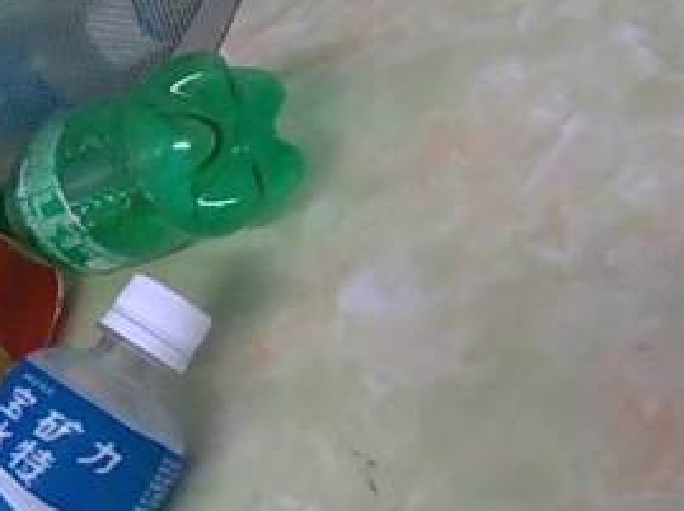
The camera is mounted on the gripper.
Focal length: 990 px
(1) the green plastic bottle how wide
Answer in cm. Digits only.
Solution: 5.5
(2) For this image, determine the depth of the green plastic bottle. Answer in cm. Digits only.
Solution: 32.3
